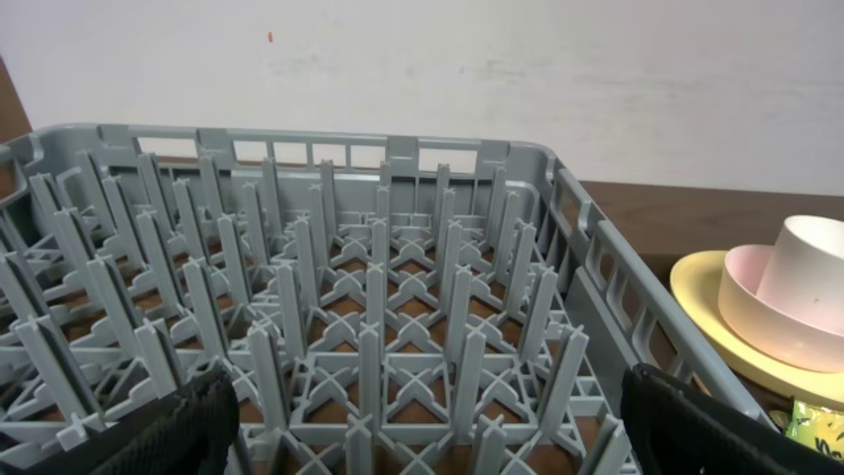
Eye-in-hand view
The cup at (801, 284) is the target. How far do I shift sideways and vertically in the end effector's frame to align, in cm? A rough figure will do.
27 centimeters to the right, 9 centimeters down
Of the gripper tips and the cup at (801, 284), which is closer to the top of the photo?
the cup at (801, 284)
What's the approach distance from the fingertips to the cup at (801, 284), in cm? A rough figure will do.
19 centimeters
